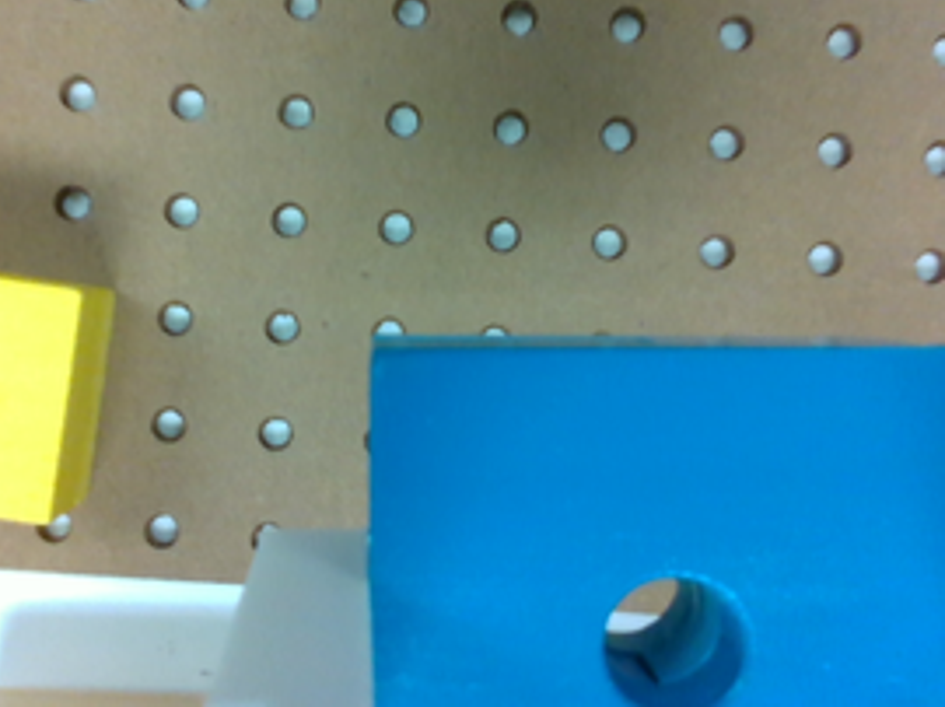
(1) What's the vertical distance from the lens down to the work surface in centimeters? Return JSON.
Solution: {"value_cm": 25.4}
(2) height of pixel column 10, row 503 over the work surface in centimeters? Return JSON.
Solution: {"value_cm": 3.0}
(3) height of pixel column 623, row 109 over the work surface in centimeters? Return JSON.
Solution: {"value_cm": 0.0}
